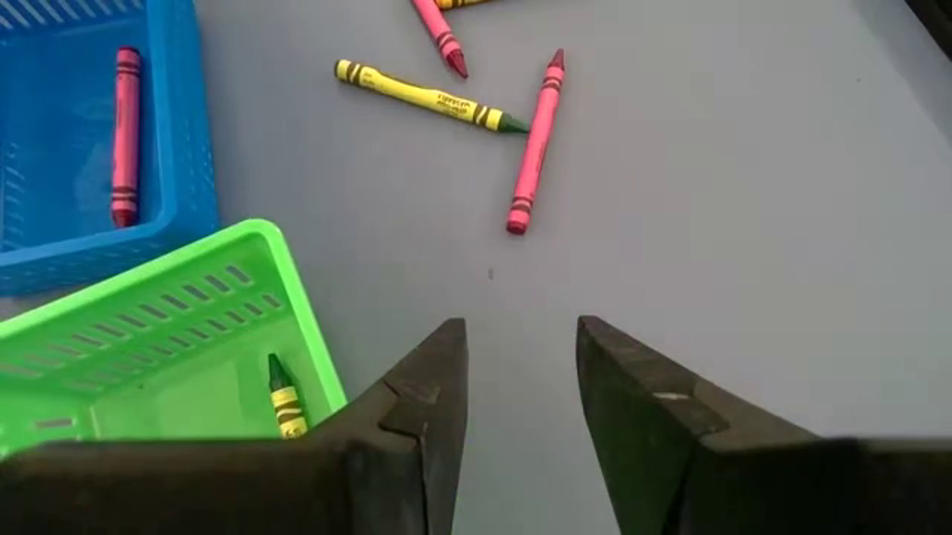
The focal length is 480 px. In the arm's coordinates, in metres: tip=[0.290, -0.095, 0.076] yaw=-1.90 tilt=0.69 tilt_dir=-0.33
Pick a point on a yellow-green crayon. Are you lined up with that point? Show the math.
Yellow-green crayon: at (354, 73)
Where the gripper would land if lowered vertically: (502, 383)
Gap right in the image ≈ -0.064 m
Gap up in the image ≈ 0.132 m
Image right, in the arm's axes = (cos(yaw), sin(yaw)) = (cos(-1.90), sin(-1.90)) = (-0.323, -0.946)
Image up, in the arm's axes = (-sin(yaw), cos(yaw)) = (0.946, -0.323)
Move = gap right * image right + gap up * image up = -0.064 * (-0.323, -0.946) + 0.132 * (0.946, -0.323) = (0.146, 0.018) m
Target = tip + move = (0.290, -0.095) + (0.146, 0.018) = (0.436, -0.077) m
Distance to move = sqrt(0.146^2 + 0.018^2) = 0.147 m
Lined up (within 0.02 m)? 0.147 >= 0.02, so no
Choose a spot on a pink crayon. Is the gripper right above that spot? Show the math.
Pink crayon: at (543, 121)
Where the gripper would land if lowered vertically: (502, 383)
Gap right in the image ≈ 0.019 m
Gap up in the image ≈ 0.109 m
Image right, in the arm's axes = (cos(yaw), sin(yaw)) = (cos(-1.90), sin(-1.90)) = (-0.323, -0.946)
Image up, in the arm's axes = (-sin(yaw), cos(yaw)) = (0.946, -0.323)
Move = gap right * image right + gap up * image up = 0.019 * (-0.323, -0.946) + 0.109 * (0.946, -0.323) = (0.097, -0.053) m
Target = tip + move = (0.290, -0.095) + (0.097, -0.053) = (0.387, -0.148) m
Distance to move = sqrt(0.097^2 + (-0.053)^2) = 0.111 m
Lined up (within 0.02 m)? 0.111 >= 0.02, so no
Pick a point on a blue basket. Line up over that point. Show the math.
Blue basket: at (64, 247)
Where the gripper would land if lowered vertically: (502, 383)
Gap right in the image ≈ -0.129 m
Gap up in the image ≈ 0.031 m
Image right, in the arm's axes = (cos(yaw), sin(yaw)) = (cos(-1.90), sin(-1.90)) = (-0.323, -0.946)
Image up, in the arm's axes = (-sin(yaw), cos(yaw)) = (0.946, -0.323)
Move = gap right * image right + gap up * image up = -0.129 * (-0.323, -0.946) + 0.031 * (0.946, -0.323) = (0.071, 0.112) m
Target = tip + move = (0.290, -0.095) + (0.071, 0.112) = (0.361, 0.017) m
Distance to move = sqrt(0.071^2 + 0.112^2) = 0.133 m
Already lined up (within 0.02 m)? 0.133 >= 0.02, so no
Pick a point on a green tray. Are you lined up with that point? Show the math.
Green tray: at (134, 361)
Where the gripper would land if lowered vertically: (502, 383)
Gap right in the image ≈ -0.126 m
Gap up in the image ≈ 0.003 m
Image right, in the arm's axes = (cos(yaw), sin(yaw)) = (cos(-1.90), sin(-1.90)) = (-0.323, -0.946)
Image up, in the arm's axes = (-sin(yaw), cos(yaw)) = (0.946, -0.323)
Move = gap right * image right + gap up * image up = -0.126 * (-0.323, -0.946) + 0.003 * (0.946, -0.323) = (0.044, 0.118) m
Target = tip + move = (0.290, -0.095) + (0.044, 0.118) = (0.334, 0.023) m
Distance to move = sqrt(0.044^2 + 0.118^2) = 0.126 m
Lined up (within 0.02 m)? 0.126 >= 0.02, so no
